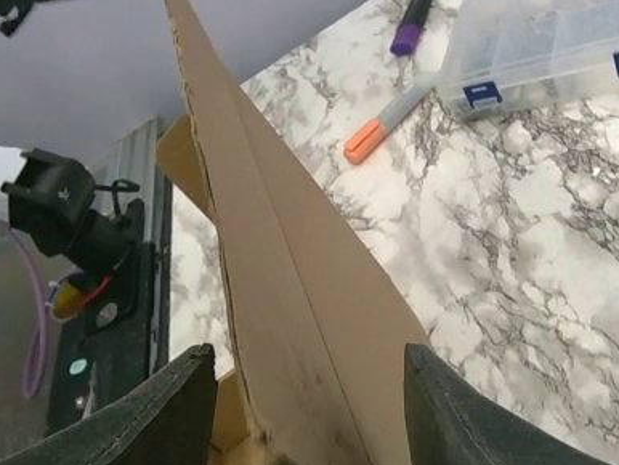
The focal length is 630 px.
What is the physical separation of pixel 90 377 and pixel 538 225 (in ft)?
1.48

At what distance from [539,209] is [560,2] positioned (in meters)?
0.20

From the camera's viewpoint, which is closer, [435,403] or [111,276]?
[435,403]

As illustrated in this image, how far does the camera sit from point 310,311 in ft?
0.55

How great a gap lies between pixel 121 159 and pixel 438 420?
89.9 cm

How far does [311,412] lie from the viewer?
121 mm

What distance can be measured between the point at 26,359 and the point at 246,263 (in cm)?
67.8

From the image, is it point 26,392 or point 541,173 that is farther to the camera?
point 26,392

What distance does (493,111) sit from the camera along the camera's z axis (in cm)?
54.6

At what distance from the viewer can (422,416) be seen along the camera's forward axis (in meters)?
0.11

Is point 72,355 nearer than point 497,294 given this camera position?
No

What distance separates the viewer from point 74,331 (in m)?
0.70

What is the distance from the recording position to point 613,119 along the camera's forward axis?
477 mm

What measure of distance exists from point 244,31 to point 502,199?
530 mm

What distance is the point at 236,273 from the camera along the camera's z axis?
5.19 inches

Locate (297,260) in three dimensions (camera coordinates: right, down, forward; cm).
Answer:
(-0.3, 0.9, 18.6)

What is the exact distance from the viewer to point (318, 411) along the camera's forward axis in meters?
0.12

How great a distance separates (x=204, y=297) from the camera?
0.62m

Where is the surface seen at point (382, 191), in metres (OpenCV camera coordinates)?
(0.066, -0.036, 0.571)

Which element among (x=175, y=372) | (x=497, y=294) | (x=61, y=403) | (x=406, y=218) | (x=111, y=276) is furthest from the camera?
(x=111, y=276)

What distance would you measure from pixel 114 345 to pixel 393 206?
0.32 m

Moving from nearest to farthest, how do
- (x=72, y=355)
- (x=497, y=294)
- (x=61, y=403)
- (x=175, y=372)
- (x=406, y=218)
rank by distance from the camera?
(x=175, y=372) < (x=497, y=294) < (x=406, y=218) < (x=61, y=403) < (x=72, y=355)

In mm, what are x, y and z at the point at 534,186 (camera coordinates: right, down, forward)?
(172, -34, 476)
